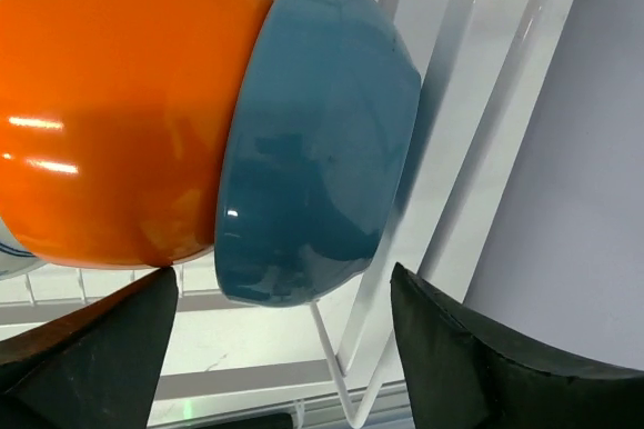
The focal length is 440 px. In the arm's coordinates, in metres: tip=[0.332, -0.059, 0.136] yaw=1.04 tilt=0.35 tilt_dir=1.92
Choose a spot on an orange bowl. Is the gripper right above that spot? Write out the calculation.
Orange bowl: at (111, 115)
Where the gripper would land: (240, 132)
Error right in the image ≈ -0.038 m
Error up in the image ≈ 0.067 m
Image right, in the arm's axes = (cos(yaw), sin(yaw)) = (cos(1.04), sin(1.04)) = (0.506, 0.862)
Image up, in the arm's axes = (-sin(yaw), cos(yaw)) = (-0.862, 0.506)
Move = error right · image right + error up · image up = -0.038 · (0.506, 0.862) + 0.067 · (-0.862, 0.506) = (-0.077, 0.001) m
New position = tip + move = (0.332, -0.059) + (-0.077, 0.001) = (0.255, -0.058) m
Distance to move = √((-0.077)² + 0.001²) = 0.077 m
Lined up (within 0.02 m)? 0.077 ≥ 0.02, so no
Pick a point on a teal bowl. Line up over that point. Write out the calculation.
Teal bowl: at (311, 148)
Where the gripper would land: (240, 132)
Error right in the image ≈ 0.005 m
Error up in the image ≈ 0.057 m, ignoring height (the point only appears below the landing spot because of the viewpoint)
Image right, in the arm's axes = (cos(yaw), sin(yaw)) = (cos(1.04), sin(1.04)) = (0.506, 0.862)
Image up, in the arm's axes = (-sin(yaw), cos(yaw)) = (-0.862, 0.506)
Move = error right · image right + error up · image up = 0.005 · (0.506, 0.862) + 0.057 · (-0.862, 0.506) = (-0.047, 0.033) m
New position = tip + move = (0.332, -0.059) + (-0.047, 0.033) = (0.285, -0.026) m
Distance to move = √((-0.047)² + 0.033²) = 0.057 m
Already lined up (within 0.02 m)? 0.057 ≥ 0.02, so no
